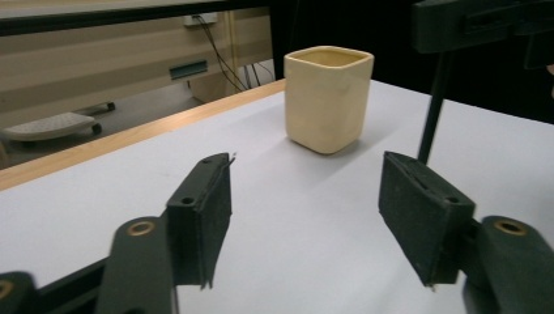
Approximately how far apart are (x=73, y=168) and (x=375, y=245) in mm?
348

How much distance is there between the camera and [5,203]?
288 mm

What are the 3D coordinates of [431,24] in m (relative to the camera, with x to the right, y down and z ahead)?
(0.078, -0.067, 0.142)

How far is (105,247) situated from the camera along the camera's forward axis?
0.785ft

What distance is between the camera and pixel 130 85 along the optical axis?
1.33 meters

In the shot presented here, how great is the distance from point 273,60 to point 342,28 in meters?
0.43

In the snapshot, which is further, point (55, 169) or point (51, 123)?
point (51, 123)

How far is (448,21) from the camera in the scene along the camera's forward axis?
0.14m

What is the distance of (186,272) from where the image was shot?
0.07 m

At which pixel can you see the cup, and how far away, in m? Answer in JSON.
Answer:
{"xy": [327, 98], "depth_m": 0.302}

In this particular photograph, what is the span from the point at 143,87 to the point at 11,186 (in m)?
1.14

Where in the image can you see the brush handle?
[433,111]

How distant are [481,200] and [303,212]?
0.18m

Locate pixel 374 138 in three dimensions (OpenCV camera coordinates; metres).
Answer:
(0.130, -0.026, 0.383)

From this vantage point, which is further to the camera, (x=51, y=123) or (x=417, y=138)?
(x=51, y=123)

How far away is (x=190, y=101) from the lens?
2.05 metres

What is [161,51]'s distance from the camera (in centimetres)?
134.5

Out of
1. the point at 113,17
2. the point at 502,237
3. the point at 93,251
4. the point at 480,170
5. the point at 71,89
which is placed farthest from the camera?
the point at 71,89

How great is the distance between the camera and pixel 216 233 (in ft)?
0.28
